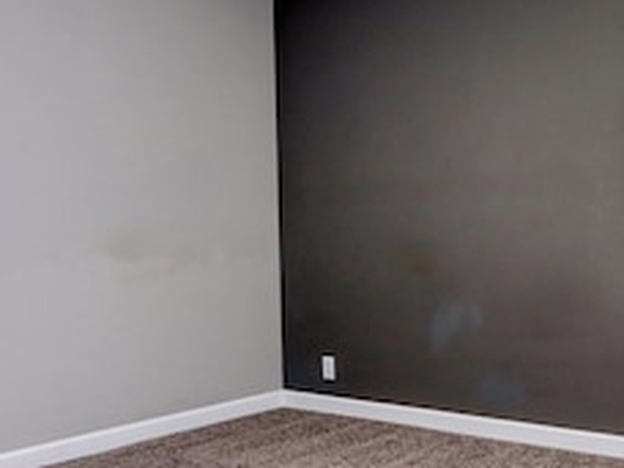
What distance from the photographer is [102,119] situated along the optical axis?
4.03 metres

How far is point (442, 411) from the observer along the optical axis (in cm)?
416

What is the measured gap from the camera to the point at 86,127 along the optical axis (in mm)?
3957

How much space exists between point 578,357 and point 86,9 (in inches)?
111

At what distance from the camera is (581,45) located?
3.71 m

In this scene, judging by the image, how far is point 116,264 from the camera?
4.06 meters

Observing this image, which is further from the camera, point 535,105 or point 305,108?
point 305,108

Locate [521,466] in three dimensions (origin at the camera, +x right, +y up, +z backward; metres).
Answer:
(0.92, -1.02, -3.44)

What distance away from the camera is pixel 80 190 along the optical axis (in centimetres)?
392

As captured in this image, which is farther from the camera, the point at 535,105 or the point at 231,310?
the point at 231,310

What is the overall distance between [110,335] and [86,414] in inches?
15.7

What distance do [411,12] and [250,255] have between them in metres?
1.61

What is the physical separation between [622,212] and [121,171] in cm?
238

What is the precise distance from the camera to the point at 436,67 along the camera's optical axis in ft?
13.9

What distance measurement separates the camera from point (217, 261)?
15.0ft

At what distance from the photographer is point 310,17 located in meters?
4.79

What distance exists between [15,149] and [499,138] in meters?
2.24

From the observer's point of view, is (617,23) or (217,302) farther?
(217,302)

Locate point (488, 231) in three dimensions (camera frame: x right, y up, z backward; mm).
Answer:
(890, 4, -4042)

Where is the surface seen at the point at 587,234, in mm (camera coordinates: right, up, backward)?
(1268, -8, -3688)

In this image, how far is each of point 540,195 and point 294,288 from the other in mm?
1637
